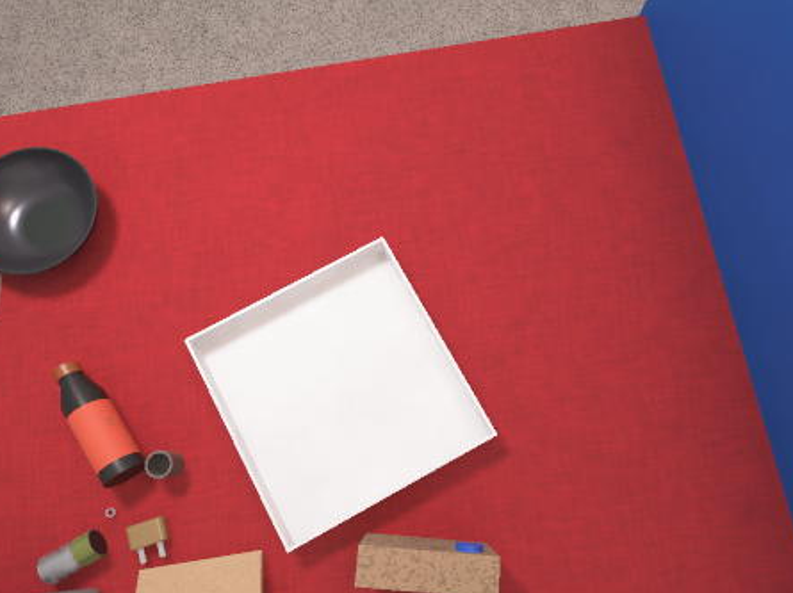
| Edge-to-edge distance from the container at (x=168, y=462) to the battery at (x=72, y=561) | 9 cm |
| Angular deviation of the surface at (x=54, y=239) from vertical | 89 degrees |
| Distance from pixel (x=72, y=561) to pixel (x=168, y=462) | 14 cm |
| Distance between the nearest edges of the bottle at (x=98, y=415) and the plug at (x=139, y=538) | 5 cm |
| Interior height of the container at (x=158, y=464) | 3 cm |
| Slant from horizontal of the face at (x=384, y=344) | 0 degrees |
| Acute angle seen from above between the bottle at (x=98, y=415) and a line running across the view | 56 degrees |
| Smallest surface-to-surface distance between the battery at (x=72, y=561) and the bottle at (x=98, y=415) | 5 cm |
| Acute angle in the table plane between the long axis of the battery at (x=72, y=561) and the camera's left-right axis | 30 degrees |
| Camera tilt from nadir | 17 degrees |
